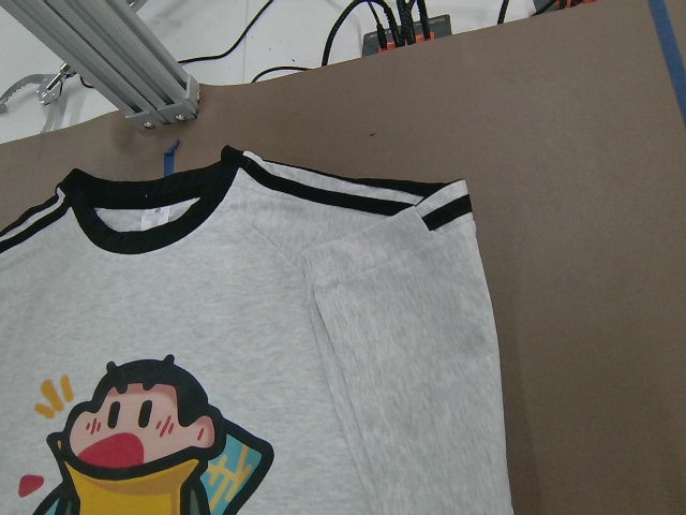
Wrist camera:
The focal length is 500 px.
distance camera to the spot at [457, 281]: 12.5 in
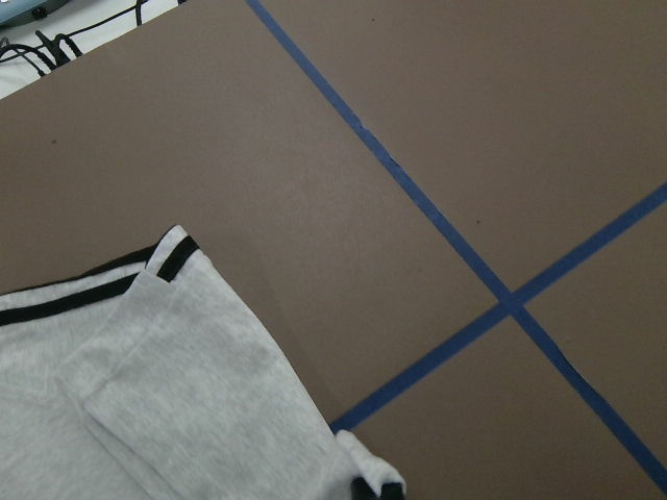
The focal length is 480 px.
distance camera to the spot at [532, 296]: 12.3 in
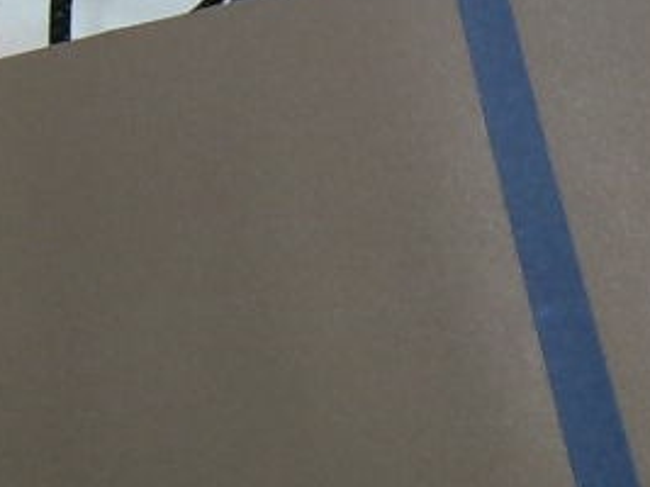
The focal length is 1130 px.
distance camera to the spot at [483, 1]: 9.1 in
